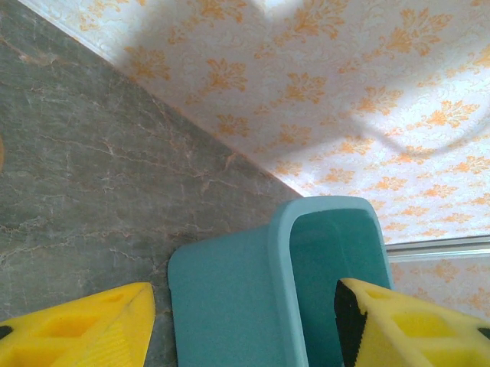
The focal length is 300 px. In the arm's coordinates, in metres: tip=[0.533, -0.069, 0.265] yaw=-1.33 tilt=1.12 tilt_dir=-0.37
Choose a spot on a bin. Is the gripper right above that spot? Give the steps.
Bin: pixel (230, 306)
Going straight down, the gripper lands at: (19, 300)
Gap right in the picture ~ 0.130 m
Gap up in the picture ~ -0.004 m
Picture right, in the arm's axes = (cos(yaw), sin(yaw)) = (cos(-1.33), sin(-1.33)) = (0.238, -0.971)
Picture up, in the arm's axes = (-sin(yaw), cos(yaw)) = (0.971, 0.238)
Move = gap right * picture right + gap up * picture up = 0.130 * (0.238, -0.971) + (-0.004) * (0.971, 0.238) = (0.027, -0.127) m
New position = tip + move = (0.533, -0.069) + (0.027, -0.127) = (0.560, -0.196) m
Length of the move = sqrt(0.027**2 + (-0.127)**2) = 0.130 m
Lined up (within 0.02 m)? 0.130 >= 0.02, so no
